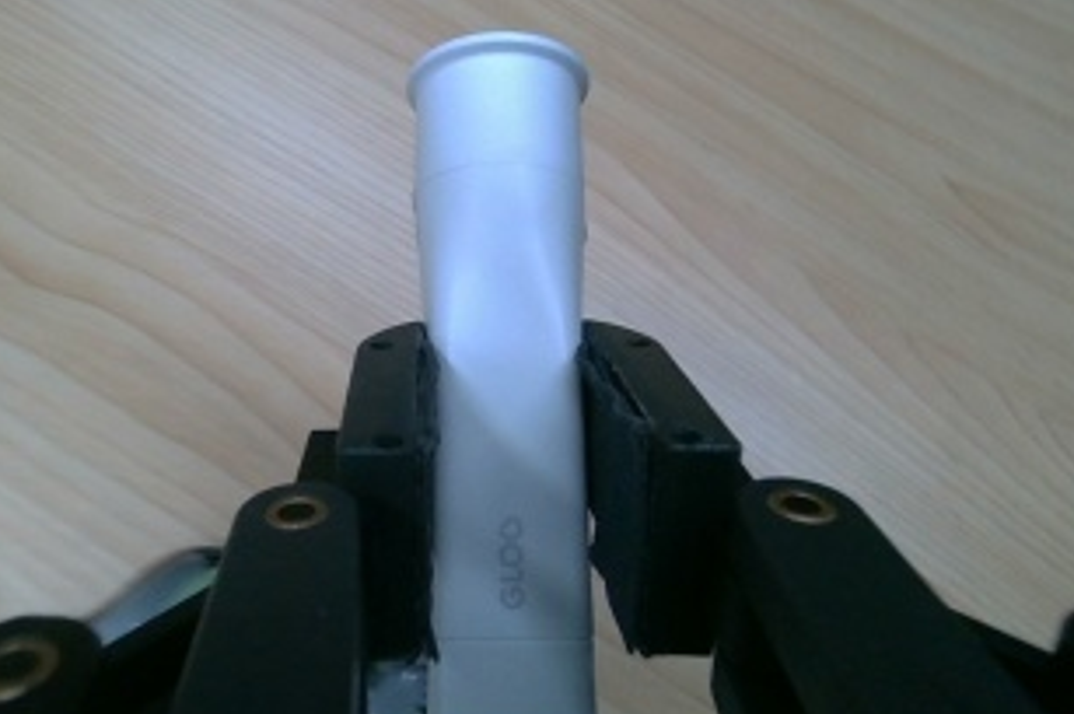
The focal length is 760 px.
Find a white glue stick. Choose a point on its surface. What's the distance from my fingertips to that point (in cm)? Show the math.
Where the fingertips would meet: at (499, 376), depth: about 11.2 cm
White glue stick: at (502, 351), depth: about 8.5 cm
Forward = object depth - fingertip depth = 8.5 - 11.2 = -2.7 cm
Right of the fingertips: about -0.2 cm
Down from the fingertips: about -0.4 cm
Distance = sqrt(forward^2 + right^2 + down^2) = sqrt((-2.7)^2 + (-0.2)^2 + (-0.4)^2) = 2.7 cm
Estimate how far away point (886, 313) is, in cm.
21.3
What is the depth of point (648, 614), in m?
0.072
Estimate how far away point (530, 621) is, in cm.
8.1
